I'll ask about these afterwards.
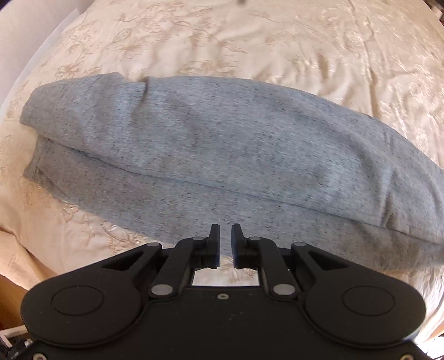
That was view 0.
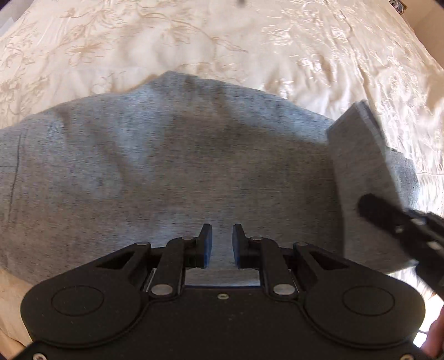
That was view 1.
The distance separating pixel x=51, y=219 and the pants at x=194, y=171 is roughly 0.148 m.
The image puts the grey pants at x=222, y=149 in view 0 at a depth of 0.246 m.
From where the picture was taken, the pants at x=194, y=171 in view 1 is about 0.178 m away.
